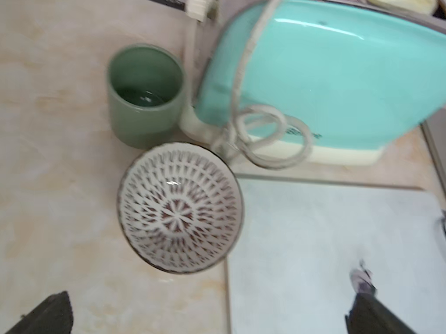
Looking at the picture, what's the actual width of the patterned bowl at (180, 207)? Roughly is fine.
11 cm
Please report the distance between the lens and the patterned bowl at (180, 207). Roughly is fine.
30 cm
